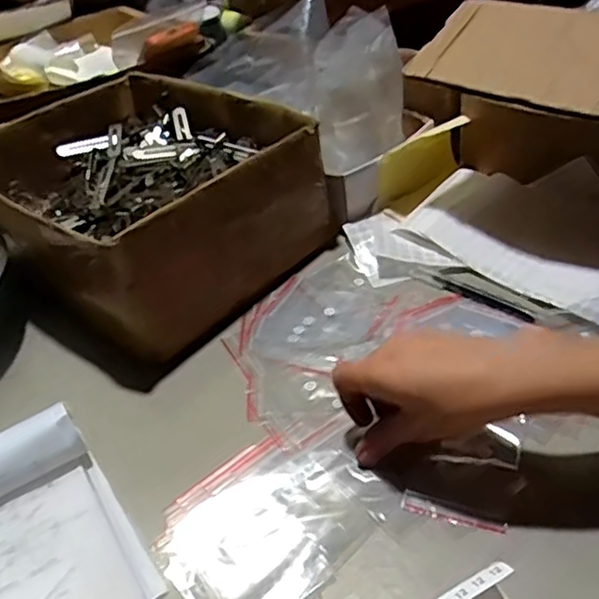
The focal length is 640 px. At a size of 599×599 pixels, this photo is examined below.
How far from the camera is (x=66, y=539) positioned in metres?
0.42

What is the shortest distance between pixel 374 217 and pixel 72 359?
326 mm

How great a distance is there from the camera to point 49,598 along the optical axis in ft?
1.28

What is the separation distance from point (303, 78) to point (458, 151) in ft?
0.65

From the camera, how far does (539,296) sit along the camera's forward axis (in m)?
0.56

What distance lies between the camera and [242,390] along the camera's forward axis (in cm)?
52.5

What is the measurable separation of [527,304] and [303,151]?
24.9 centimetres

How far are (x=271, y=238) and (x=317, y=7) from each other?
27.5 centimetres

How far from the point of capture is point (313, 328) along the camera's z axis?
569 millimetres

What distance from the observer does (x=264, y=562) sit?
39.9 centimetres

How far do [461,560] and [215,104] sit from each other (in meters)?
0.53

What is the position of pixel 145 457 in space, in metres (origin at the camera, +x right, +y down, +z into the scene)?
(-0.116, 0.120, 0.488)

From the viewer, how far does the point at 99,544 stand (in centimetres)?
41.4

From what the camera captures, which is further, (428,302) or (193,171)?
(193,171)

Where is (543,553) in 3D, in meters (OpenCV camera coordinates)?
(0.147, 0.153, 0.369)

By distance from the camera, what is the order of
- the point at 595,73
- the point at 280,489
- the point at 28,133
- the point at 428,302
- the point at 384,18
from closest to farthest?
the point at 280,489, the point at 595,73, the point at 428,302, the point at 384,18, the point at 28,133

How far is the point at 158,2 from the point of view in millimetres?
1043

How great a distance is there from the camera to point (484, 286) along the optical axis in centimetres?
57.3

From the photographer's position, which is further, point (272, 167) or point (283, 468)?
point (272, 167)

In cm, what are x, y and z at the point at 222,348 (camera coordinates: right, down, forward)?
(-6.7, 4.3, 56.8)

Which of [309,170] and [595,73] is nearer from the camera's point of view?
[595,73]

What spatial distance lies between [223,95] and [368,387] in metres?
0.42

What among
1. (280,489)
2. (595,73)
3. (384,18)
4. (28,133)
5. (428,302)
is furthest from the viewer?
(28,133)
